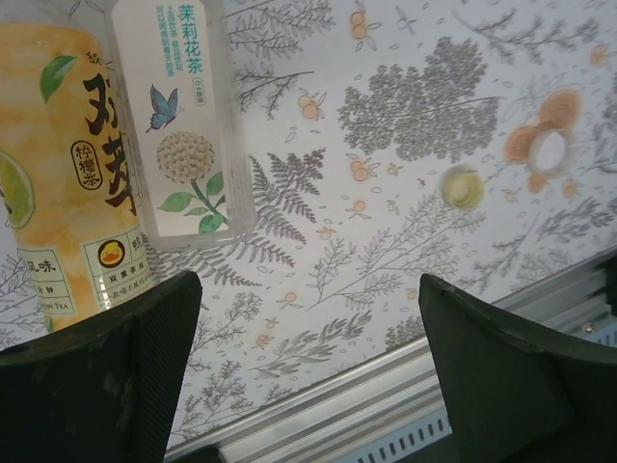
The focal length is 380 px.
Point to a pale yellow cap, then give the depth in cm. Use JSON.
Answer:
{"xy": [463, 186], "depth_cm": 30.3}

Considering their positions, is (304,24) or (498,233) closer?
(304,24)

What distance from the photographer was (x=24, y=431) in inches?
2.43

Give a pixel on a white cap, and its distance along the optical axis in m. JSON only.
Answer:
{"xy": [549, 149], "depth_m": 0.306}

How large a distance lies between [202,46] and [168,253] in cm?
14.3

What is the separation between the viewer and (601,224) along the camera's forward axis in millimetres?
356

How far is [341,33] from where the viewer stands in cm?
24.9

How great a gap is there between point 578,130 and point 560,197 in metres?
0.058

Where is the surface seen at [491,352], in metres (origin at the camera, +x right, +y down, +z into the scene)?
(0.045, 0.029, 0.091)

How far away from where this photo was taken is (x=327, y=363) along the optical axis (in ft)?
1.069

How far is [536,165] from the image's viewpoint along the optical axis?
0.311 metres

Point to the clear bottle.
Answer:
(184, 116)

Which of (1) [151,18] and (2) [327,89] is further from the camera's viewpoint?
(2) [327,89]

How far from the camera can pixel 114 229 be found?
0.658ft

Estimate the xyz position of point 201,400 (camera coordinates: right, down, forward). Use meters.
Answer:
(-0.084, 0.138, 0.307)

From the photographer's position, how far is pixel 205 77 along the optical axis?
181mm

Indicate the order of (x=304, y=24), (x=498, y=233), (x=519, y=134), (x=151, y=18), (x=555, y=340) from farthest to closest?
(x=498, y=233)
(x=519, y=134)
(x=304, y=24)
(x=151, y=18)
(x=555, y=340)

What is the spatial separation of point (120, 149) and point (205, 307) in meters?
0.130

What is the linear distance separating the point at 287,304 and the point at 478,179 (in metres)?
0.182

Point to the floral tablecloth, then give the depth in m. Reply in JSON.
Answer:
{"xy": [386, 58], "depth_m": 0.261}

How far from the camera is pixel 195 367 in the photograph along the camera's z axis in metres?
0.296
